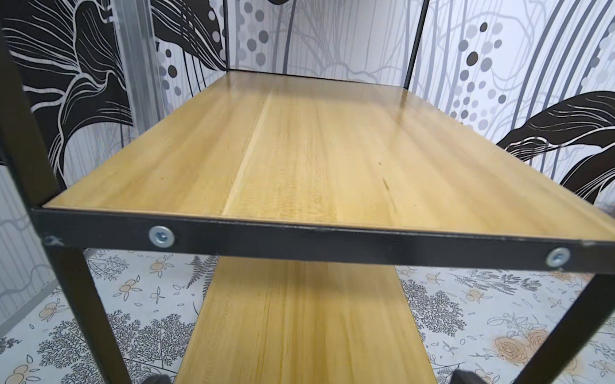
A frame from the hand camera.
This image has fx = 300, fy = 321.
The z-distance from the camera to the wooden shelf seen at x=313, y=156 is 5.7 inches.
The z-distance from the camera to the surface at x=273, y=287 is 11.3 inches.
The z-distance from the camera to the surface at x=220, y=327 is 9.5 inches.
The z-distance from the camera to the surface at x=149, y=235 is 3.6 inches.
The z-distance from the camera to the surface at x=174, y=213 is 3.6 inches.
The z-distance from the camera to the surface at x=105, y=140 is 16.8 inches.
